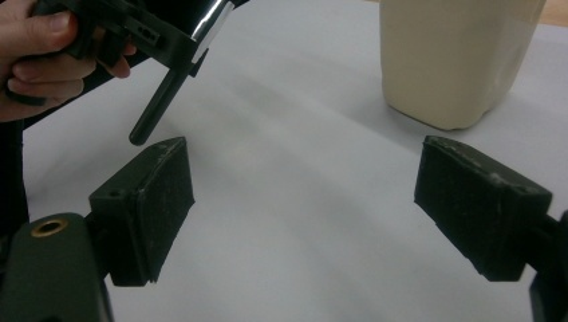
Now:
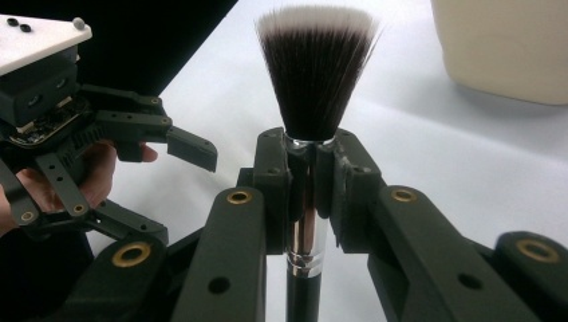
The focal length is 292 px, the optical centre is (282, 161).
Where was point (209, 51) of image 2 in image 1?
hidden
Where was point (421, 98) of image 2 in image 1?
[362, 110]
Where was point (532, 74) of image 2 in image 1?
[432, 102]
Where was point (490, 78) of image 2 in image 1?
[409, 102]
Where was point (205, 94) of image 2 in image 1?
hidden
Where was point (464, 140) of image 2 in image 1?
[383, 143]
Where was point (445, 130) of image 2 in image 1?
[373, 134]
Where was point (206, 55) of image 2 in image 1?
hidden
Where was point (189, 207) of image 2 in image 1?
hidden
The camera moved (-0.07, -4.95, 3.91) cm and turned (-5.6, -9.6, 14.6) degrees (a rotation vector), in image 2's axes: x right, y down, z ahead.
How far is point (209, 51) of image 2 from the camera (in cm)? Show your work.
Same point in image 1: hidden, so can't triangulate
Estimated depth ~ 45.2 cm
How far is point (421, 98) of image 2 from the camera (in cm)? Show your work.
Same point in image 1: (362, 110)
Lens distortion: small
With the camera's turn undone = (362, 110) rotated by (5.6, 9.6, -14.6) degrees = (399, 49)
Disparity in y = 49 - 98 = -49 px
Pixels from centre = 49 - 161 = -112 px
Depth = (focal length * move down - pixels from centre * move ahead) / disparity = (292 * (-4.95) - (-112) * 3.91) / (-49) = (-1445.4 - (-437.92)) / (-49) = -1007.48 / (-49) = 20.6 cm
